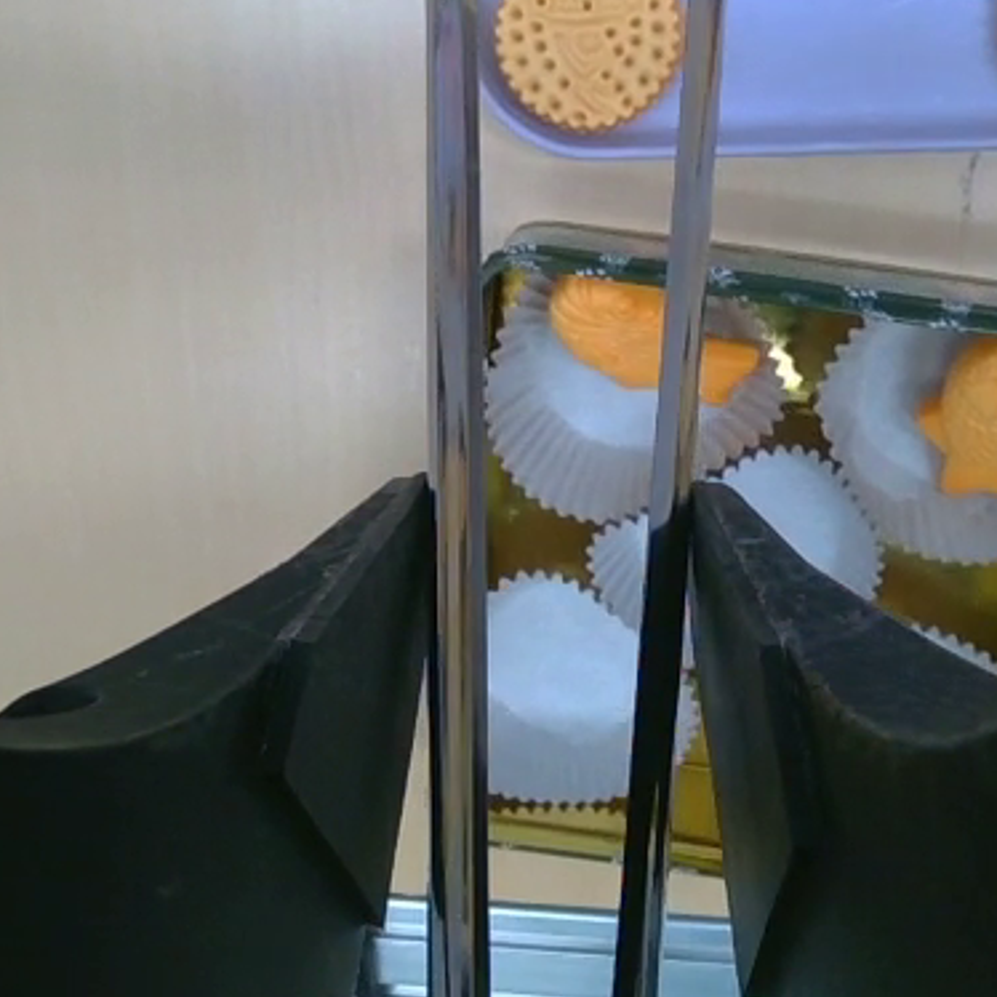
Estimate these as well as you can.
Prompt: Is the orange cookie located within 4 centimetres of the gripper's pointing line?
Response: Yes.

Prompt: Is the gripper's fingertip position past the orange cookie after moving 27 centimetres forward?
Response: Yes.

